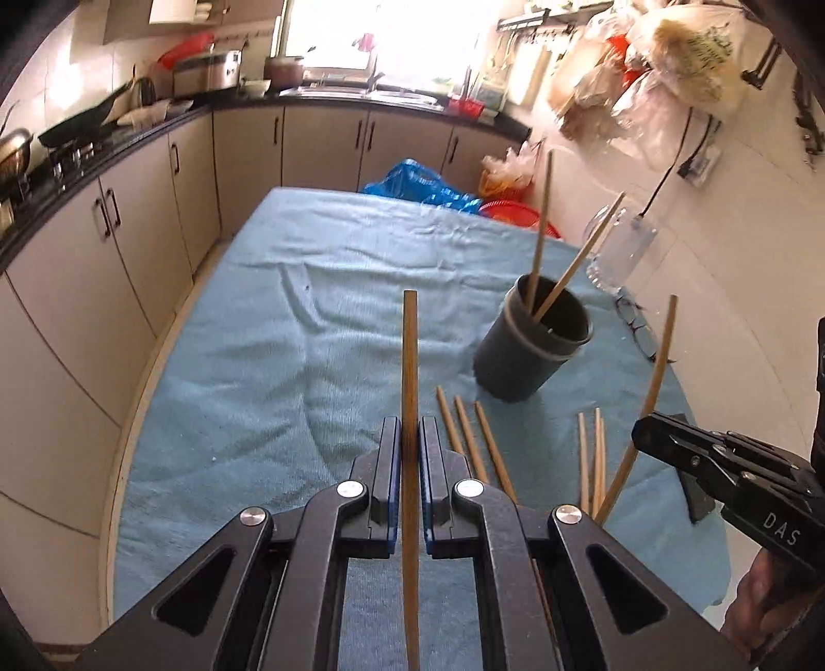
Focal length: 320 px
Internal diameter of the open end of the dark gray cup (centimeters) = 7
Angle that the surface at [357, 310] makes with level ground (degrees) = 0
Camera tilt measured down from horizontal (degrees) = 47
